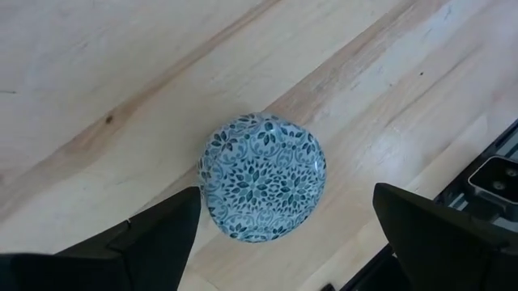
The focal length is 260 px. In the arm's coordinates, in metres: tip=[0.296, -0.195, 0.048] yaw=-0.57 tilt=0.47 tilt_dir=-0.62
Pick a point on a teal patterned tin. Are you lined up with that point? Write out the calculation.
Teal patterned tin: pixel (262, 175)
Where the gripper would land: (270, 180)
Gap right in the image ~ -0.004 m
Gap up in the image ~ 0.002 m
Image right, in the arm's axes = (cos(yaw), sin(yaw)) = (cos(-0.57), sin(-0.57)) = (0.842, -0.540)
Image up, in the arm's axes = (-sin(yaw), cos(yaw)) = (0.540, 0.842)
Move = gap right * image right + gap up * image up = -0.004 * (0.842, -0.540) + 0.002 * (0.540, 0.842) = (-0.002, 0.004) m
Goal = tip + move = (0.296, -0.195) + (-0.002, 0.004) = (0.294, -0.191) m
Length of the move = sqrt((-0.002)**2 + 0.004**2) = 0.004 m
Lined up (within 0.02 m)? 0.004 < 0.02, so yes
